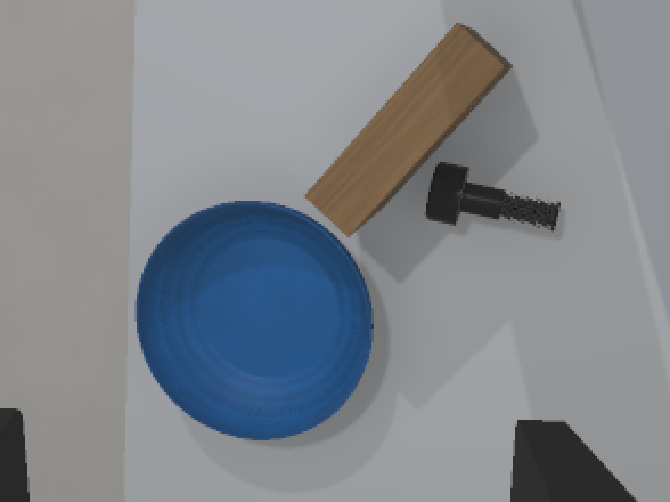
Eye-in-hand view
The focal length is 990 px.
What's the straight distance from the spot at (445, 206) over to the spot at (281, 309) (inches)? 4.5
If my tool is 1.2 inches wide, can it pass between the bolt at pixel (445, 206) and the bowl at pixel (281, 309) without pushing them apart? yes
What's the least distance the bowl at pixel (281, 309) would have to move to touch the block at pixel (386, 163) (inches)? 0.8
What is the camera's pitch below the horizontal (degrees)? 74
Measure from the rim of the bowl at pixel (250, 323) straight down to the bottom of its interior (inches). 1.3
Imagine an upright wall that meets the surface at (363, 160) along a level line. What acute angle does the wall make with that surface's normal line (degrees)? 0
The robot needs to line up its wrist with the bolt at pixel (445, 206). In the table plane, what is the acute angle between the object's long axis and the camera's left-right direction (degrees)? 11
